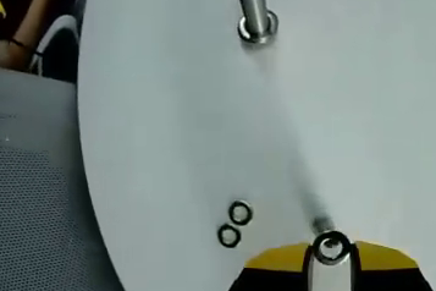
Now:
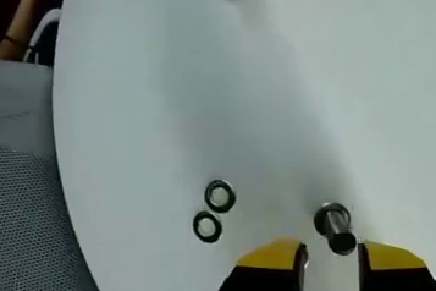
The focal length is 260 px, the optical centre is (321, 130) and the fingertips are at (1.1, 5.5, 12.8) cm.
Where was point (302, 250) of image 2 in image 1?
[310, 252]
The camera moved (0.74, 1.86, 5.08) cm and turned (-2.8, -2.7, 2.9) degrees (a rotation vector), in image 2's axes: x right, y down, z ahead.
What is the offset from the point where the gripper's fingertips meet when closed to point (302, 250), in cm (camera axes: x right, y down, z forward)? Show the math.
In image 1: (310, 252)
Lens distortion: too large to triangulate
Depth by eye ≈ 10.0 cm
Right of the camera ≈ -0.8 cm
Down from the camera ≈ 5.0 cm
Offset = (right, down, depth) − fingertips = (-0.8, 5.0, 10.0) − (1.1, 5.5, 12.8) = (-1.9, -0.5, -2.8) cm
Between the fingers? maybe
